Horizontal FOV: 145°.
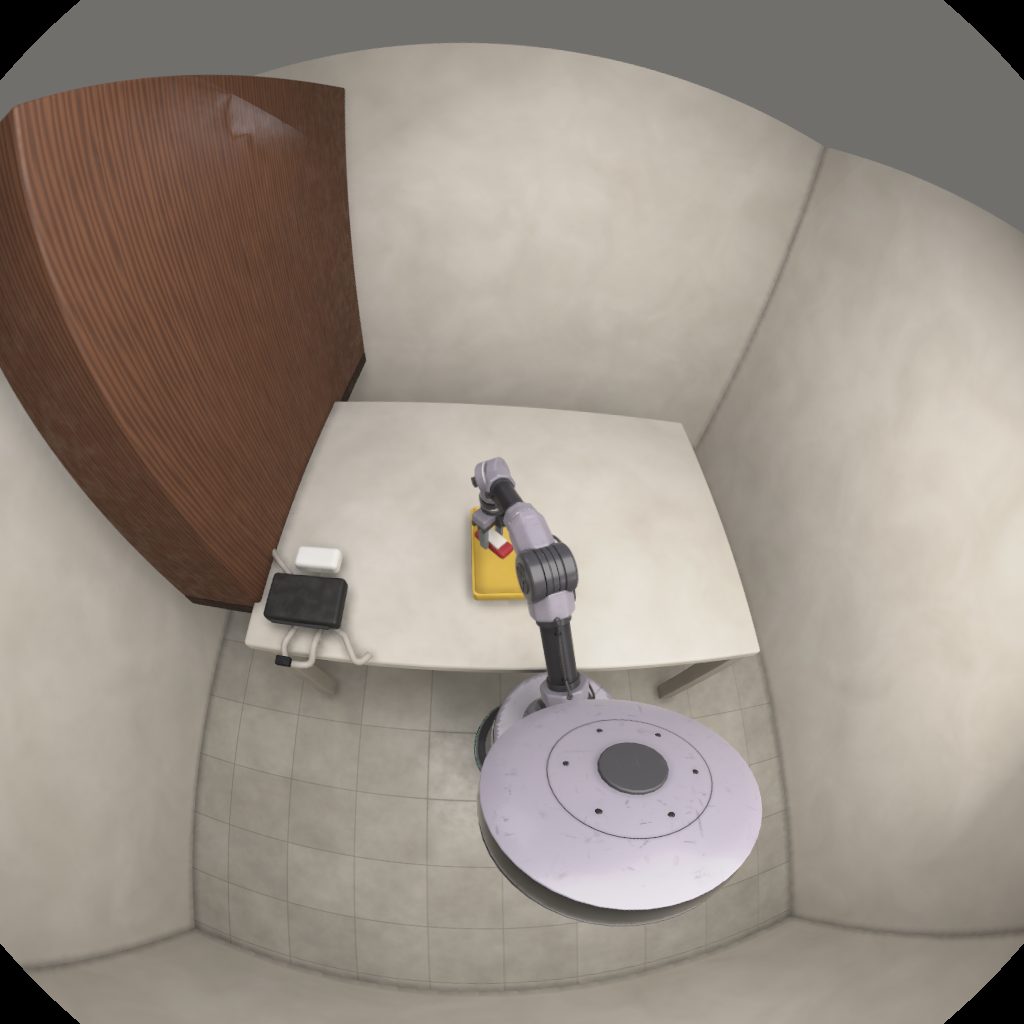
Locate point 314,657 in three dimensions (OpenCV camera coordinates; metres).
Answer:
(-0.588, 0.433, 1.051)

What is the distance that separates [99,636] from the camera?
84.5 centimetres

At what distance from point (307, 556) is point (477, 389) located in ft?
5.332

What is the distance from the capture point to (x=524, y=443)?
5.534ft

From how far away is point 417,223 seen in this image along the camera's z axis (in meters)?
1.599

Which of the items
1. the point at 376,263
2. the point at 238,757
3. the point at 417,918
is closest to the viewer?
the point at 417,918

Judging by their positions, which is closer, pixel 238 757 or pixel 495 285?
pixel 238 757

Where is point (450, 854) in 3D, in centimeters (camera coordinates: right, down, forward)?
(-26.1, 145.4, 126.6)

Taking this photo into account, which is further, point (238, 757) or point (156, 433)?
point (238, 757)

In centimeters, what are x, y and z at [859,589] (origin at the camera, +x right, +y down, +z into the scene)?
(151.3, 33.7, 127.6)

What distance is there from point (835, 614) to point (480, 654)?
1.613m

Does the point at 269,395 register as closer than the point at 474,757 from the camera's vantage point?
Yes

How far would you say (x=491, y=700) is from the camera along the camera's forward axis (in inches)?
67.93

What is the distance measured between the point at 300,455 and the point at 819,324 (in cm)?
249.6

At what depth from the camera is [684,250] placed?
5.533 ft

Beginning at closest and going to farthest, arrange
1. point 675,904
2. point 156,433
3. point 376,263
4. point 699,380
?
point 675,904 → point 156,433 → point 376,263 → point 699,380

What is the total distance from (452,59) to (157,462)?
1.922 meters

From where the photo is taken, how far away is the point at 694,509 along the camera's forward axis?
1557mm

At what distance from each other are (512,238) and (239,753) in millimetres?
2849

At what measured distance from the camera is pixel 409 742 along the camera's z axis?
61.54 inches

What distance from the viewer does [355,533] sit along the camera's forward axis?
4.404ft

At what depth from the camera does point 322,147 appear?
1.000m

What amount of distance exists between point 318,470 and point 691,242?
213.3 cm
